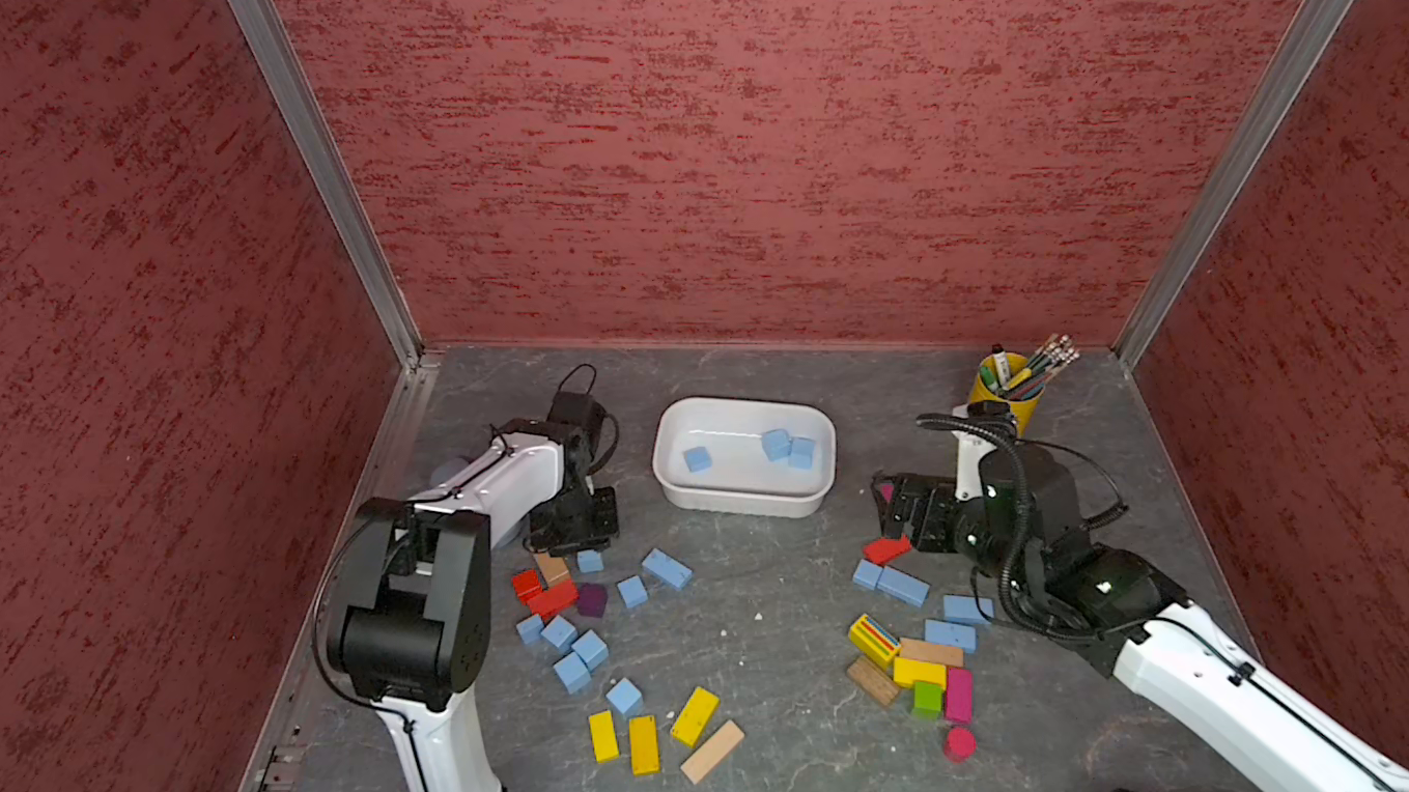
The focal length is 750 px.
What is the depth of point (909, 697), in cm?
86.5
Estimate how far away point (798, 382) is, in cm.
119.7
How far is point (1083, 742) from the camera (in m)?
0.848
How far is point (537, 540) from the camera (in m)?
0.870
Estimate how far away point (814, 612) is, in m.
0.946
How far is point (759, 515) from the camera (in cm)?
103.1
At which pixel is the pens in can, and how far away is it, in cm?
(1024, 380), 101.7 cm
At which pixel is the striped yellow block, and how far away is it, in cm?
(869, 637), 89.9 cm
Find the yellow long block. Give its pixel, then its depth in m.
(694, 719), 0.850 m
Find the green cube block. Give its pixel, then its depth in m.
(927, 703), 0.846 m
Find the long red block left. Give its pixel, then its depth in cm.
(526, 586), 93.4 cm
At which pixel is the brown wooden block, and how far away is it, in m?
(863, 670), 0.886 m
